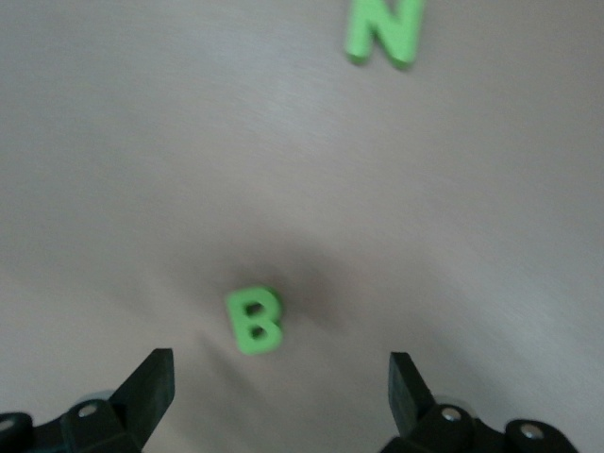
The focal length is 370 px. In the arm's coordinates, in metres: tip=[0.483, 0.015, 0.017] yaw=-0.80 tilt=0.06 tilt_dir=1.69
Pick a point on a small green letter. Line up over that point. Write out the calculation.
Small green letter: pixel (255, 307)
Where the gripper would land: (287, 348)
Error right in the picture ≈ -0.015 m
Error up in the picture ≈ 0.022 m
Picture right, in the arm's axes = (cos(yaw), sin(yaw)) = (cos(-0.80), sin(-0.80)) = (0.697, -0.717)
Picture up, in the arm's axes = (-sin(yaw), cos(yaw)) = (0.717, 0.697)
Move = error right × picture right + error up × picture up = -0.015 × (0.697, -0.717) + 0.022 × (0.717, 0.697) = (0.005, 0.026) m
Goal = tip + move = (0.483, 0.015) + (0.005, 0.026) = (0.488, 0.041) m
Length of the move = √(0.005² + 0.026²) = 0.026 m
Lined up already (within 0.02 m)? 0.026 ≥ 0.02, so no
